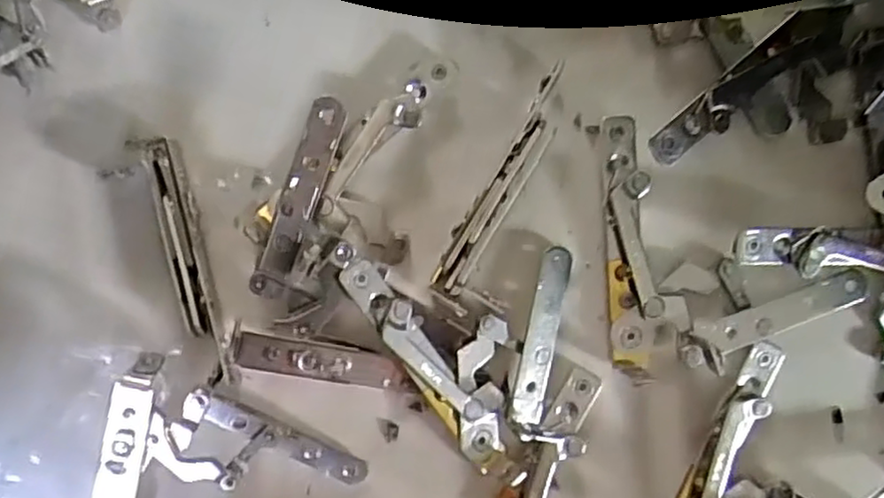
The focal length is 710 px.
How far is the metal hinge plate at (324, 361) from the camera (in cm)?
38.5
